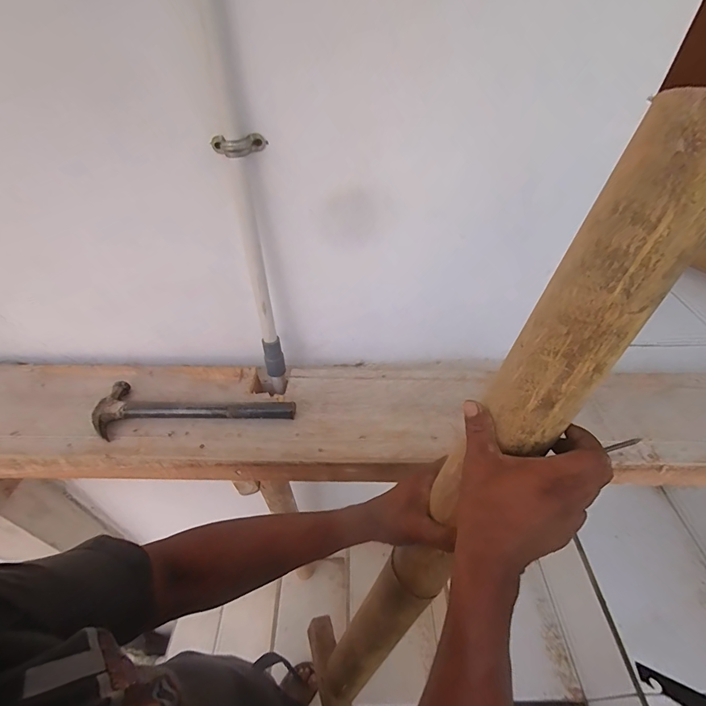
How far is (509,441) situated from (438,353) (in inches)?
15.72

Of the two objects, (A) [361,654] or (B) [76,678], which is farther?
(A) [361,654]

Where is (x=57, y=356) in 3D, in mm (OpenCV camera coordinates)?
(-559, 7, 696)

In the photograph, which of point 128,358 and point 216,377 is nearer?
point 216,377

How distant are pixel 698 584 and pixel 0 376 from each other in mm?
1386

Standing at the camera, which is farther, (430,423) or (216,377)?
(216,377)

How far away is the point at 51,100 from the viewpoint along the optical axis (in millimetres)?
377

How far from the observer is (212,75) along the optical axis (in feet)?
1.469

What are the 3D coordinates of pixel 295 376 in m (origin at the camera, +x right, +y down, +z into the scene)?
(-0.102, 0.042, 0.649)

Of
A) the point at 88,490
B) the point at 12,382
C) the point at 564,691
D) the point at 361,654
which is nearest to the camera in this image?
the point at 361,654

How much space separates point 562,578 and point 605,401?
1.796ft

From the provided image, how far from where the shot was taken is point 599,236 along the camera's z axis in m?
0.251

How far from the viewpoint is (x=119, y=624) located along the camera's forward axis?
32.9cm

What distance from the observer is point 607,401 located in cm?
61.4

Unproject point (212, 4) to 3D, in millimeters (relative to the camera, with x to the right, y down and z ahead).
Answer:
(-153, -379, 401)

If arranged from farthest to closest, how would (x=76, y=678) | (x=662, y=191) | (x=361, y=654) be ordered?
1. (x=361, y=654)
2. (x=662, y=191)
3. (x=76, y=678)

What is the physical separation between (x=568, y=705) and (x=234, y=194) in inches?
44.99

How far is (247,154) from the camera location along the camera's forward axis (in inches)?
18.14

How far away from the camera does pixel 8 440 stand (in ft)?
1.751

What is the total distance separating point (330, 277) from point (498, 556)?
49.4cm

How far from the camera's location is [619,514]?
0.831m

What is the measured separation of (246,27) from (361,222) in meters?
0.278

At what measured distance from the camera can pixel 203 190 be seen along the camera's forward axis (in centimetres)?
52.4
